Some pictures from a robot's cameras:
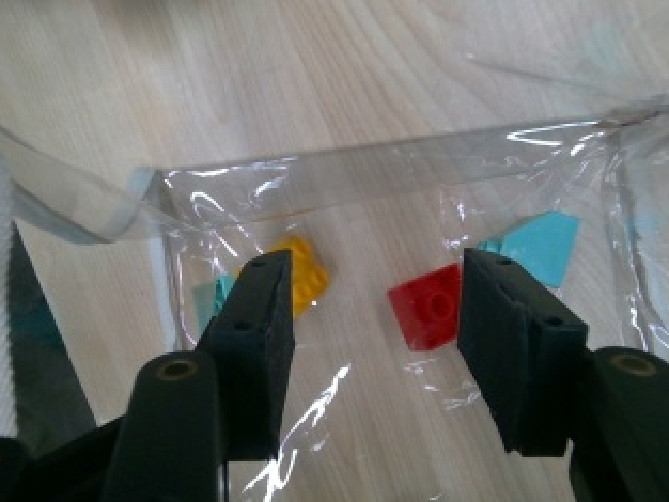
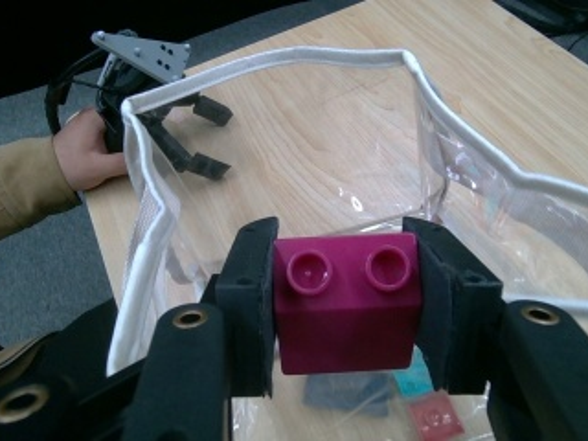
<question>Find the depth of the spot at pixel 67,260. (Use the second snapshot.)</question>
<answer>1135 mm</answer>
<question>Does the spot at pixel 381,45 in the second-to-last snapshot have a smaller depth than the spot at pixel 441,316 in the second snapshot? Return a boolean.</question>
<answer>False</answer>
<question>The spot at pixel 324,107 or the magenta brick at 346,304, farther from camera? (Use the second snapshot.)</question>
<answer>The spot at pixel 324,107</answer>
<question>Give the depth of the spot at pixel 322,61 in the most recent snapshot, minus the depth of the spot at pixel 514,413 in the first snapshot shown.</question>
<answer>176 mm</answer>
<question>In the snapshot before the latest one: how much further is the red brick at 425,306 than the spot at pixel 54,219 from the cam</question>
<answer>56 mm</answer>
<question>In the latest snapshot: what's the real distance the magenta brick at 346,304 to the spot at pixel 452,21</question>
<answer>574 mm</answer>
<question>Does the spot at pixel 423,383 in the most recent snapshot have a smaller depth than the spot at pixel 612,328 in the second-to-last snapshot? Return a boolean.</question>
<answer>False</answer>
